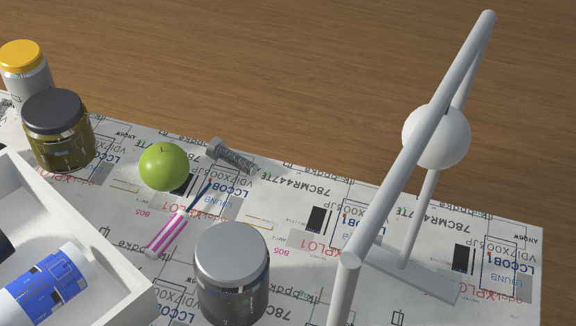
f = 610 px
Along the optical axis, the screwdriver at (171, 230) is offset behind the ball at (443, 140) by 0.315 m.
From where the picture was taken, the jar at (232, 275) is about 0.650 m away.
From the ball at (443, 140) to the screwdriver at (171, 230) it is 0.433 m.
